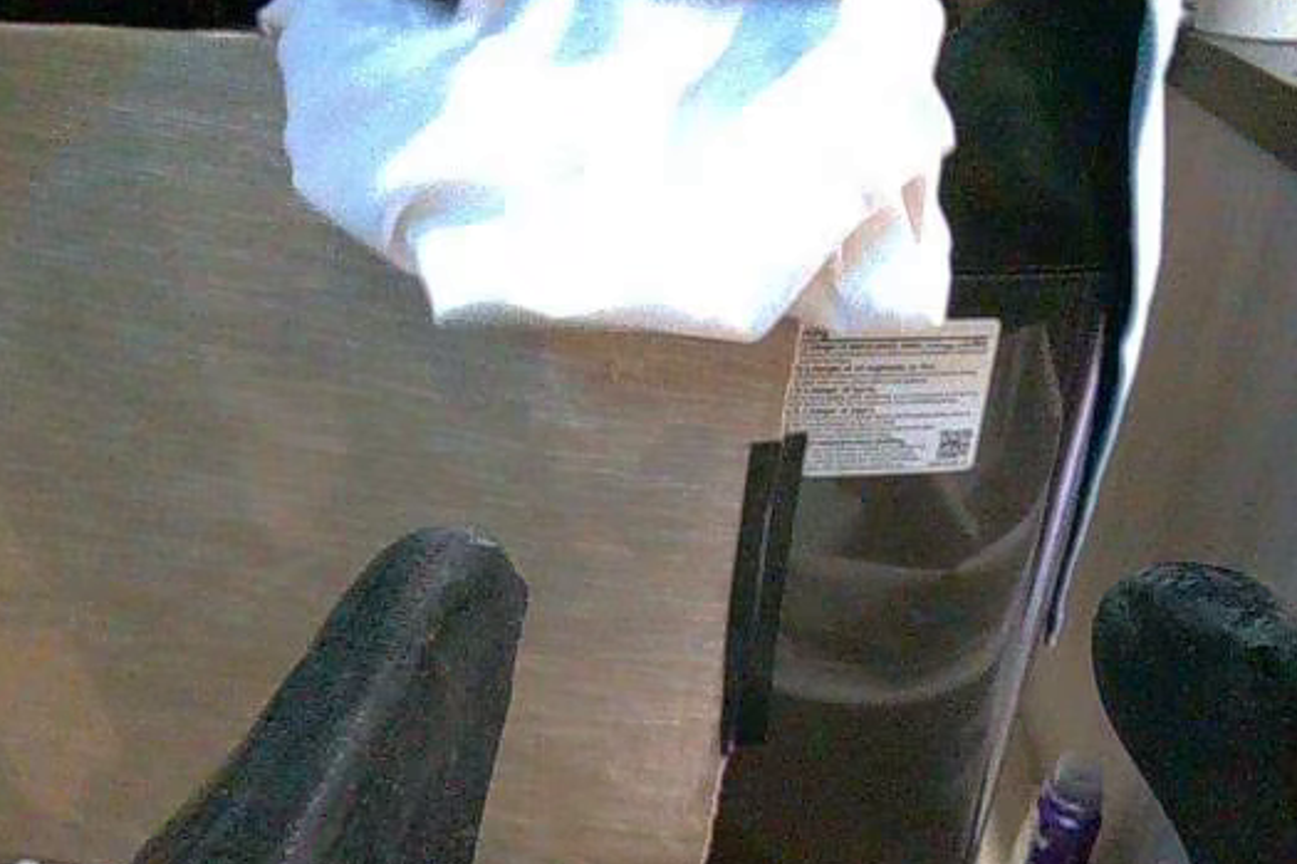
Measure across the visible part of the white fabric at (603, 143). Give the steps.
Physical size: about 15.1 cm
Edges: (288, 143), (951, 143)
Size in pixels = 951 - 288 = 663 px
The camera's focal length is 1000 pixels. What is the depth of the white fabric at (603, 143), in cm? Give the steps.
Depth = focal length * physical size / size in pixels = 1000 * 15.1 / 663 = 22.8 cm
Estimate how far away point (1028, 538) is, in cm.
34.7
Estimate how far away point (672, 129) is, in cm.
21.5
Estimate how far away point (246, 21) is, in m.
0.256
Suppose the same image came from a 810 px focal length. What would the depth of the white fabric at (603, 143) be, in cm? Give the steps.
Depth = focal length * physical size / size in pixels = 810 * 15.1 / 663 = 18.4 cm
